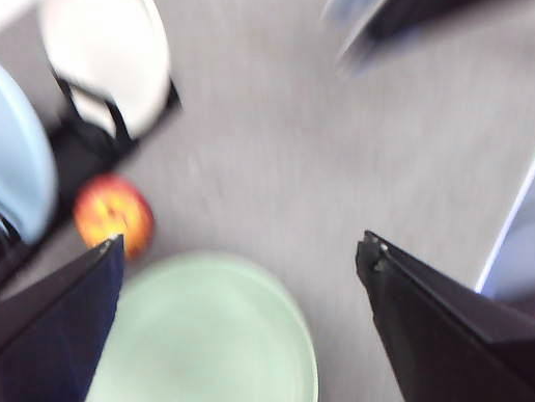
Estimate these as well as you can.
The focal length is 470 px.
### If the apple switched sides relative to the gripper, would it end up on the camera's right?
yes

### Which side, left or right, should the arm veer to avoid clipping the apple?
right

